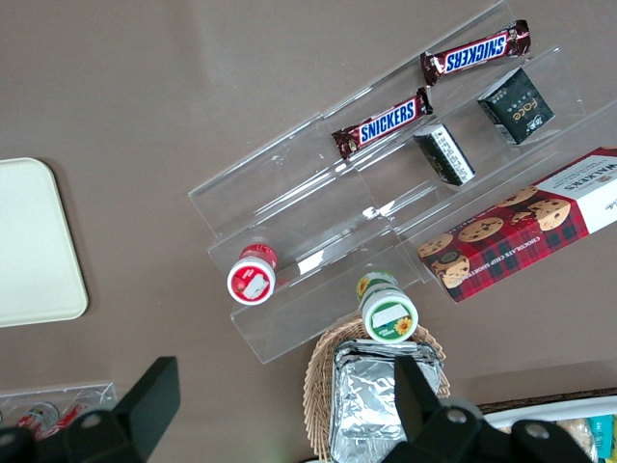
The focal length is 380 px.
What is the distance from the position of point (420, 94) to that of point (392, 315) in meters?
0.29

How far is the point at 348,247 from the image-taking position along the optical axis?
1.844ft

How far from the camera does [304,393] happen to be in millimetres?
617

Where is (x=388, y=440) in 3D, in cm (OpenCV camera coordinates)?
(11.2, 31.8, 57.8)

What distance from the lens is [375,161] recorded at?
1.864 ft

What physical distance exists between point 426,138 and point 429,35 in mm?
185

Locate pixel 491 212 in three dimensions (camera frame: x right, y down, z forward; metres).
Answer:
(0.215, -0.019, 0.467)

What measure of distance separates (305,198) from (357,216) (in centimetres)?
8.4

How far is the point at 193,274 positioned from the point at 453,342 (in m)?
0.44

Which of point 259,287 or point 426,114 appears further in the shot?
point 426,114

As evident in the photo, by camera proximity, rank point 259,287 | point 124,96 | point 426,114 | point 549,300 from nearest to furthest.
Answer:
point 259,287 < point 426,114 < point 124,96 < point 549,300

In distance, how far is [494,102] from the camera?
0.44 m

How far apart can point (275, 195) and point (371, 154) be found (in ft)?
0.51

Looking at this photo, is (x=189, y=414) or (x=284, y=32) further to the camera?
(x=189, y=414)

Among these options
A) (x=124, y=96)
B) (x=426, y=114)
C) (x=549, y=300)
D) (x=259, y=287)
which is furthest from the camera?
(x=549, y=300)

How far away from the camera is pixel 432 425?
0.10 m

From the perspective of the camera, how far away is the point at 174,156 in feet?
1.83

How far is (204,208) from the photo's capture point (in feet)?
1.88

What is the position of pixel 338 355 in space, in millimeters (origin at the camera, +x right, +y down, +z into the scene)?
(36, 187, 565)

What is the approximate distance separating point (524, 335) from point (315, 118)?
48.8 centimetres

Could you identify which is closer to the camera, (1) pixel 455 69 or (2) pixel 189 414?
(1) pixel 455 69

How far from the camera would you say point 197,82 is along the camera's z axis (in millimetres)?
539

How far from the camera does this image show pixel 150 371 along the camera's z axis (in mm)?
127
